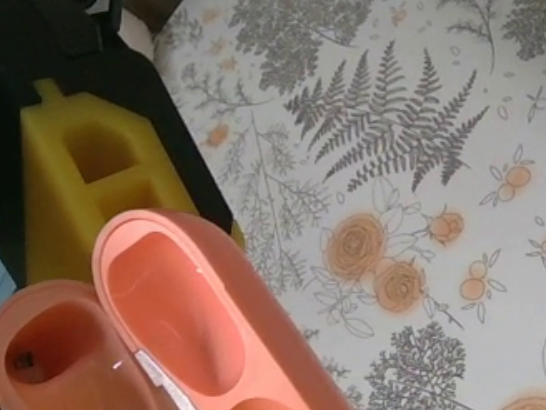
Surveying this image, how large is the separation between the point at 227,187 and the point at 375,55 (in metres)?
0.14

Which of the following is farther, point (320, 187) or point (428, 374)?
point (320, 187)

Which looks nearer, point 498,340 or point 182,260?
point 182,260

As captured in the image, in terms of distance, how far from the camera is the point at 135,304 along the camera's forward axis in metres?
0.10

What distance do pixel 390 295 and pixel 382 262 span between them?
0.068 feet

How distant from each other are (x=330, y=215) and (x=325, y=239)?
0.049 feet

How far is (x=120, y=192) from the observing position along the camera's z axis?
0.362 feet

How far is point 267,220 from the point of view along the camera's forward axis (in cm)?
42.4

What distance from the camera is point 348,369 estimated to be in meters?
0.34

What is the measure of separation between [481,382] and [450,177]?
4.41 inches

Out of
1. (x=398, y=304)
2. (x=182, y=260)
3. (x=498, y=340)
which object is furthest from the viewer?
(x=398, y=304)

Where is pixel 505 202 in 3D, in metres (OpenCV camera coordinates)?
(0.116, -0.001, 0.314)

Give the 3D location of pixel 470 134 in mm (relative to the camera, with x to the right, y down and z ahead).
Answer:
(107, -38, 345)

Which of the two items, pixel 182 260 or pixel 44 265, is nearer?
pixel 182 260

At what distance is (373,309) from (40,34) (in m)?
0.26

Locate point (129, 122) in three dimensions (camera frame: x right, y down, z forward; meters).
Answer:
(-0.024, -0.014, 0.116)

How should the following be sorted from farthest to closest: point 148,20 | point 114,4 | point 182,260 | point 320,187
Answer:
point 148,20 → point 320,187 → point 114,4 → point 182,260

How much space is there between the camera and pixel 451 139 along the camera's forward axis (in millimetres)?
352

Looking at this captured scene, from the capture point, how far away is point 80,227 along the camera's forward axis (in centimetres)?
10.5

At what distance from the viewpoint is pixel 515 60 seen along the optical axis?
0.35 meters

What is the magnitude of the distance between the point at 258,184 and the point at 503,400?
0.23 m

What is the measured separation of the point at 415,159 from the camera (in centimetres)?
36.3

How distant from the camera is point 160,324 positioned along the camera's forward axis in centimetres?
9.9
